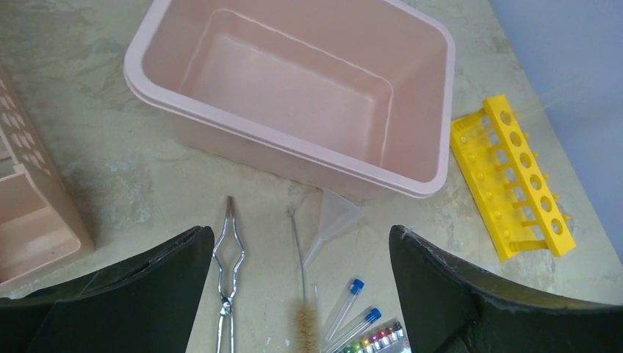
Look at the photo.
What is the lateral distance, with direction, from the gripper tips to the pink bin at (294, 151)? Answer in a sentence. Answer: The horizontal offset in the image from the tool tip to the pink bin at (294, 151) is 0.010 metres to the left.
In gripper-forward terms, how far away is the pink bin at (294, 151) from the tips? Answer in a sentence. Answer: Depth-wise, along the approach, the pink bin at (294, 151) lies in front of the fingers by 0.110 metres.
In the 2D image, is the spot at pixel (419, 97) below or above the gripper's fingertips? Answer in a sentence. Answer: In the 2D image, the spot at pixel (419, 97) is above the gripper's fingertips.
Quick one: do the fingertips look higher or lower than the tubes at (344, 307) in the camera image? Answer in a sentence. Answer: The fingertips are higher in the camera image.
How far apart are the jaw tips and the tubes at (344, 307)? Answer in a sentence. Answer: The distance separating the tubes at (344, 307) from the fingertips is 0.270 metres.
